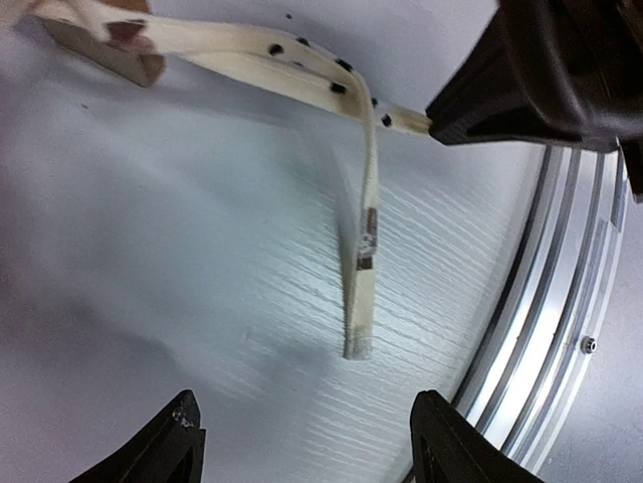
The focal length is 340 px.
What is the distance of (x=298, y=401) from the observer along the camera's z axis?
13.6 cm

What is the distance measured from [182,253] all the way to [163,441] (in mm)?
80

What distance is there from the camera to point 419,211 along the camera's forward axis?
0.155 metres

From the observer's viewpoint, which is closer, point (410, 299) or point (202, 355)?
point (202, 355)

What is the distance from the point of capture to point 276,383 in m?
0.135

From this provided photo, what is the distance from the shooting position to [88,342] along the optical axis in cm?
11.9

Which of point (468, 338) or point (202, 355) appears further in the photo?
point (468, 338)

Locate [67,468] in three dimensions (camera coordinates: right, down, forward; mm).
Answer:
(-118, 112, 109)

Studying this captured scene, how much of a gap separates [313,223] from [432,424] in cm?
9.2

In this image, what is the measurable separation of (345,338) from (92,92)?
160 millimetres

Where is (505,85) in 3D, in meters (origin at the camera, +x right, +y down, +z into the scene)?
(0.063, -0.049, 0.092)

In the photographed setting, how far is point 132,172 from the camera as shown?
128mm

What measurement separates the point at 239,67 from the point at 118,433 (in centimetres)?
15.7

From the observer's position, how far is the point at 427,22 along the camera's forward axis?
167 millimetres

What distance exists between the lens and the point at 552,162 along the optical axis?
0.176 m

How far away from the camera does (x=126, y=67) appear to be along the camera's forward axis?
0.391 feet

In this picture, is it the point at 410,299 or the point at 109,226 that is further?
the point at 410,299
